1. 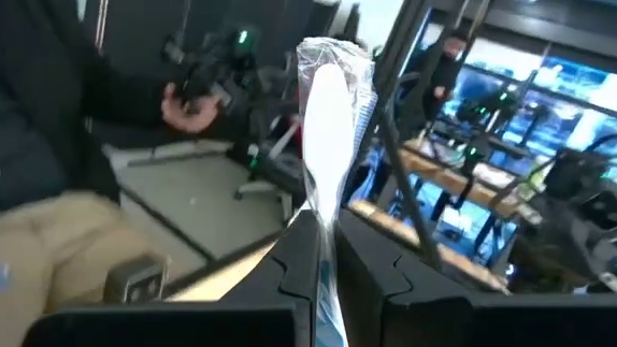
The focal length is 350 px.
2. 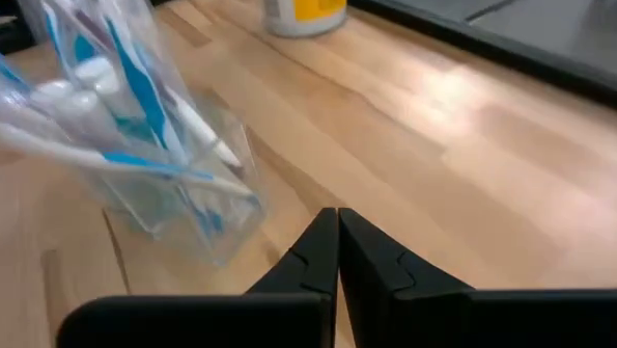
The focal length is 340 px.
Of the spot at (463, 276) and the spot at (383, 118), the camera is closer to the spot at (463, 276).
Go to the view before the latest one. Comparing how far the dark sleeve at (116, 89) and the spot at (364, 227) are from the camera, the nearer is the spot at (364, 227).
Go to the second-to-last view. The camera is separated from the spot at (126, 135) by two hundred forty centimetres.
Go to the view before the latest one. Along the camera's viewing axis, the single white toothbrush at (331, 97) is eleven centimetres out.
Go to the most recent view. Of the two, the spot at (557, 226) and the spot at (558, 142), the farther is the spot at (558, 142).
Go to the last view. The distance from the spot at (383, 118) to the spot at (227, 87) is sixteen centimetres.
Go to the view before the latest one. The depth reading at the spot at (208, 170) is two hundred seventy-one centimetres.
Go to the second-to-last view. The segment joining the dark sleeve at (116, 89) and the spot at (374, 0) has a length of three hundred thirty-three centimetres.
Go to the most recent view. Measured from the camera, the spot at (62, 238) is twenty-four centimetres away.
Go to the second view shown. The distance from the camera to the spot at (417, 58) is thirty-five centimetres.
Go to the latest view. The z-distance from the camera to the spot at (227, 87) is thirty-five centimetres.
